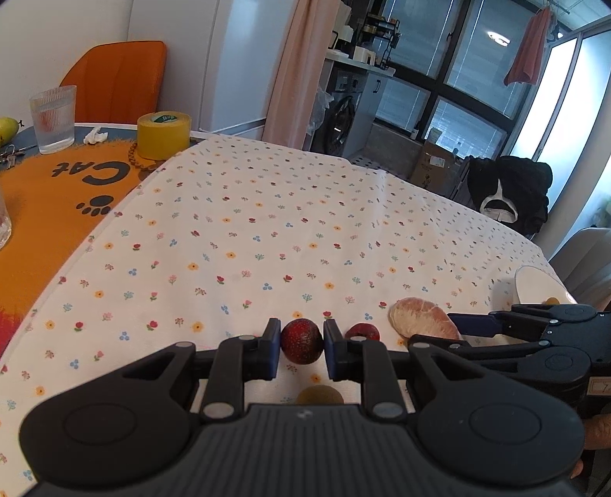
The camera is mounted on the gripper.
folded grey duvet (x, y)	Folded grey duvet not visible.
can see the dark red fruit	Yes.
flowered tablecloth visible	Yes.
